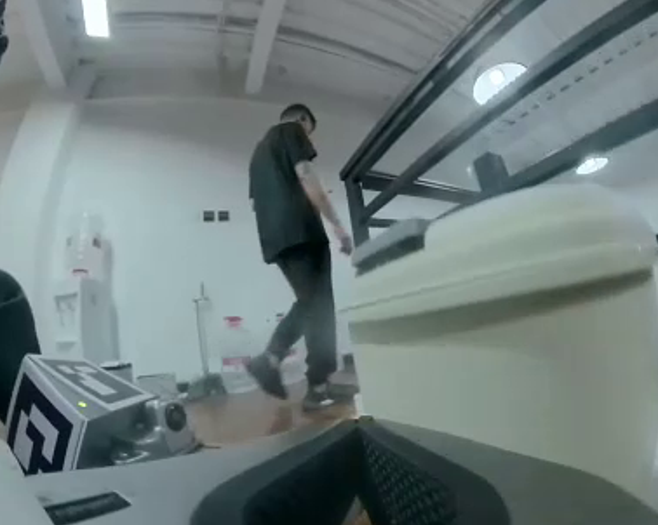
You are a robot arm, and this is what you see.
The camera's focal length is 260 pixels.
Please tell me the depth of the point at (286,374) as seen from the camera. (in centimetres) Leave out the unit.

206.0

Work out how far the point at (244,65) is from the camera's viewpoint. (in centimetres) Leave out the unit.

271.6

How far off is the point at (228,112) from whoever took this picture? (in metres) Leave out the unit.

2.794

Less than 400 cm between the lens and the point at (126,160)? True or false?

true

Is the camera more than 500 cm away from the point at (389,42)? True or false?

false

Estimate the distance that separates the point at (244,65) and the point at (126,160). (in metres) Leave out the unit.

1.695

